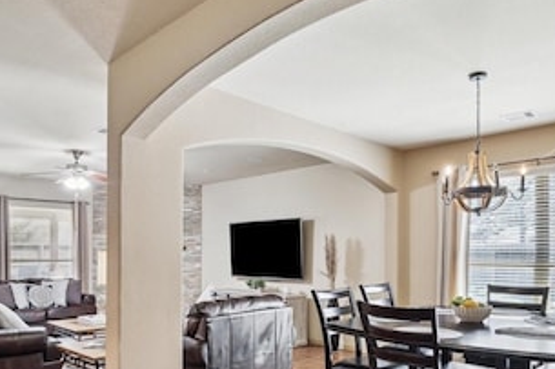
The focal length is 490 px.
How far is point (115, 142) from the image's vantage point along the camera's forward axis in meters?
3.17

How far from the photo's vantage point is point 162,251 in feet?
10.6

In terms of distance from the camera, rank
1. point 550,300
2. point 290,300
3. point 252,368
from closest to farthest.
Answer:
point 252,368
point 550,300
point 290,300

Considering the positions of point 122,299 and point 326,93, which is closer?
point 122,299

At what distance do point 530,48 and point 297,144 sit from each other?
196cm

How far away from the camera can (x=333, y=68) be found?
3491mm

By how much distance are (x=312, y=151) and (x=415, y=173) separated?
1.71 m

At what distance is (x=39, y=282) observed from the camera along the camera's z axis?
274 inches

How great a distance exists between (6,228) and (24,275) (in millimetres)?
815

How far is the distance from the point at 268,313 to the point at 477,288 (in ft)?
8.18

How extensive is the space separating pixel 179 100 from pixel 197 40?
17.4 inches

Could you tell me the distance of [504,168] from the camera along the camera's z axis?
510 centimetres

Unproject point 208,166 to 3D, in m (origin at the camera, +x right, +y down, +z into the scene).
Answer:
(-1.01, -0.21, 7.12)

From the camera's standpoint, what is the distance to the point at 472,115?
4.57 metres

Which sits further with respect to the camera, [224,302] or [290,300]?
[290,300]

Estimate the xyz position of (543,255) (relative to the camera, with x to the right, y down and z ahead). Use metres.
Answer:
(2.61, 0.73, 4.83)

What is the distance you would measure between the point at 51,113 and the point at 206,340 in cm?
251

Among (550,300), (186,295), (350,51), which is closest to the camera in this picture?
(350,51)

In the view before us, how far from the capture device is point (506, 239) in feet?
16.7

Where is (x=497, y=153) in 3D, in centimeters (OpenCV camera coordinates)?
(227, -27, 524)

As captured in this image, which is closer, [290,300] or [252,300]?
[252,300]

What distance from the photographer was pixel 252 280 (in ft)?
23.3

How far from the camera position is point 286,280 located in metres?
7.05
